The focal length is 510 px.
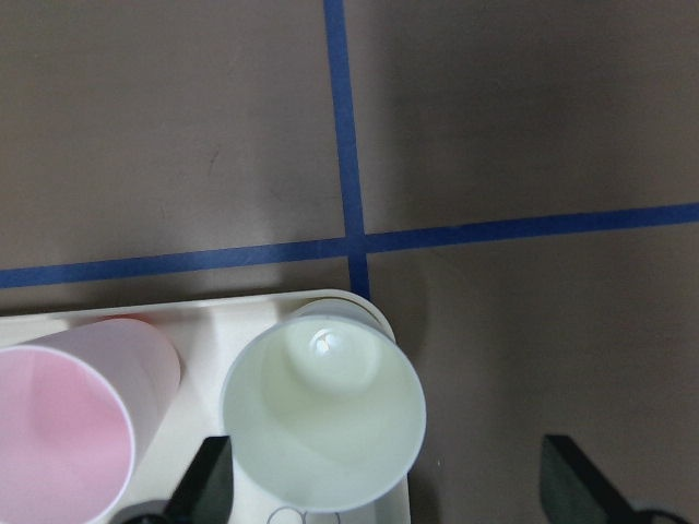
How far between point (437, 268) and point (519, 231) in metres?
0.05

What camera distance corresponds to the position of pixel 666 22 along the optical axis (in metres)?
0.25

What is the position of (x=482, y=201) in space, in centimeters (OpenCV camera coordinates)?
(6.7, -3.3, 26.3)

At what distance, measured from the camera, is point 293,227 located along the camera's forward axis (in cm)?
26.5

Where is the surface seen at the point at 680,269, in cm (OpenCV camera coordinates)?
(17.3, 0.3, 26.6)

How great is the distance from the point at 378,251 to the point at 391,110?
0.07 m

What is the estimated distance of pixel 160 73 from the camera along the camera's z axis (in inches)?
10.04

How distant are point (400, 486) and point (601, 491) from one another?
0.18 metres

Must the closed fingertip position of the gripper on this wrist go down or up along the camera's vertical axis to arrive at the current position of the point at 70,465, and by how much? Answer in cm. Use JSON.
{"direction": "down", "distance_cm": 3.4}

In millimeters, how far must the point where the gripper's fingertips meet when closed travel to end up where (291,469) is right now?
73

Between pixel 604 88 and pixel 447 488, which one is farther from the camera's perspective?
pixel 447 488

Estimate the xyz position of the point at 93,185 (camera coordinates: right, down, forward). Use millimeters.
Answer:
(-134, -41, 263)

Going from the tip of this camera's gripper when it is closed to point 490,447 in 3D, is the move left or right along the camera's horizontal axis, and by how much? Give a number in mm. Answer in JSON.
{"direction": "right", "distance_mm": 64}

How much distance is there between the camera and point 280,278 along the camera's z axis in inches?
10.59

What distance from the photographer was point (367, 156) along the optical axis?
26.0 centimetres

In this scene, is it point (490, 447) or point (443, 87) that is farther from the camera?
point (490, 447)

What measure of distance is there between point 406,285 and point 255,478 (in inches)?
4.80

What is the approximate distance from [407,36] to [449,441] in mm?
215

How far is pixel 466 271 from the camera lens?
0.27 metres

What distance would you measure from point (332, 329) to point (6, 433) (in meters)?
0.15

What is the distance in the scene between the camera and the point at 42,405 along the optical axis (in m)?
0.24

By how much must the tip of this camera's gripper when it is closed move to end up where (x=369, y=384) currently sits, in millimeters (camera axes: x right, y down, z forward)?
(-3, 8, 113)

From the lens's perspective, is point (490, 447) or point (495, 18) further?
point (490, 447)

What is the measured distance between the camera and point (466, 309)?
0.27 meters

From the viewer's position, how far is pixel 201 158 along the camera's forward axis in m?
0.26
